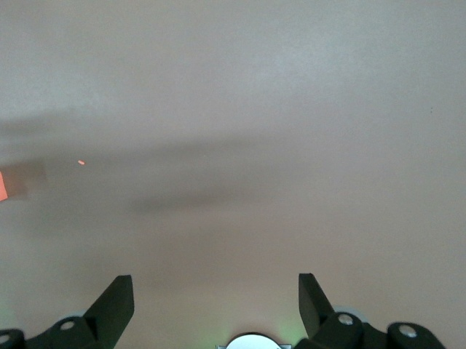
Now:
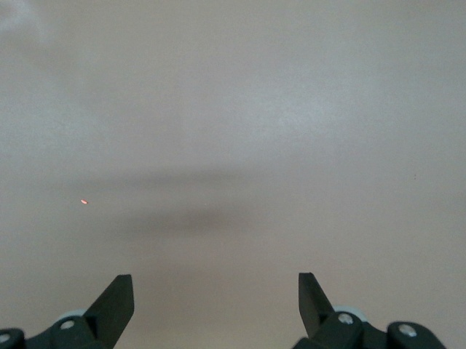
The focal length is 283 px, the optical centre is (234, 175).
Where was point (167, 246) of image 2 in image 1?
[170, 201]
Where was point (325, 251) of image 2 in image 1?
[333, 197]
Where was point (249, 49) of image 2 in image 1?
out of view
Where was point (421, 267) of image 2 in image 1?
[436, 207]
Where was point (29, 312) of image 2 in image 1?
[48, 271]
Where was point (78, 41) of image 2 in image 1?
out of view
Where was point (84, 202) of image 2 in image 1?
[82, 163]
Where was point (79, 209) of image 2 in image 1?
[78, 171]
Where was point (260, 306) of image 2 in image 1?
[268, 255]
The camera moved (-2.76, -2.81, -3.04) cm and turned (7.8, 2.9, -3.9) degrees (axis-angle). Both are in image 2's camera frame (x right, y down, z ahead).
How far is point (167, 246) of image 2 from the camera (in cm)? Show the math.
Match in image 1: (170, 201)
Lens distortion: small
With the camera's turn undone = (170, 201) rotated by (-7.8, -2.9, 3.9) degrees = (150, 236)
Parallax in x = 150 - 167 = -17 px
Pixels from centre = 150 - 234 = -84 px
Depth = (focal length · move right - pixels from centre · move ahead) / parallax = (283 · (-2.76) - (-84) · (-3.04)) / (-17) = (-781.08 - 255.36) / (-17) = -1036.44 / (-17) = 61.0 cm
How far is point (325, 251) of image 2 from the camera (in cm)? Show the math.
Match in image 1: (333, 197)
Lens distortion: small
With the camera's turn undone = (333, 197) rotated by (-7.8, -2.9, 3.9) degrees = (316, 242)
Parallax in x = 316 - 325 = -9 px, too small to triangulate
Depth ≈ 60.1 cm
